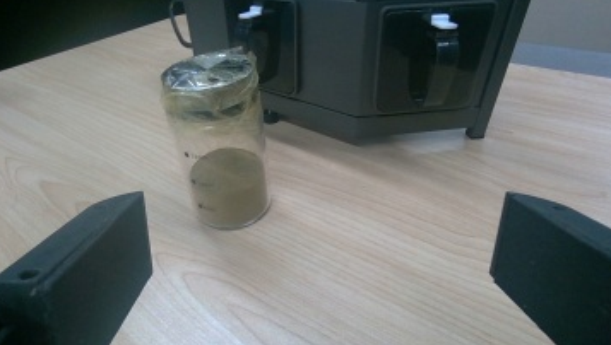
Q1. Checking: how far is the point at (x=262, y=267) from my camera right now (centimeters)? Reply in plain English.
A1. Estimated at 22.4 centimetres.

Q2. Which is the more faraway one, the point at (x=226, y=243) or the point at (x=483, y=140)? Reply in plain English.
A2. The farther one is the point at (x=483, y=140).

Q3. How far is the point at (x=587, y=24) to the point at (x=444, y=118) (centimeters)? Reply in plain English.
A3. It comes to 138.1 centimetres.

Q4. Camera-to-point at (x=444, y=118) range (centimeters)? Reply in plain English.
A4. It's roughly 31.7 centimetres from the lens.

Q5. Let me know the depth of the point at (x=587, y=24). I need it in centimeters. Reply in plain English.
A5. Approximately 131.4 centimetres.

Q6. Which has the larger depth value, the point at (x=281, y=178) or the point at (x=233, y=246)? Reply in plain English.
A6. My answer is the point at (x=281, y=178).

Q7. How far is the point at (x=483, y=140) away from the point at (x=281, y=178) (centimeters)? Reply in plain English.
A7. They're about 18.0 centimetres apart.

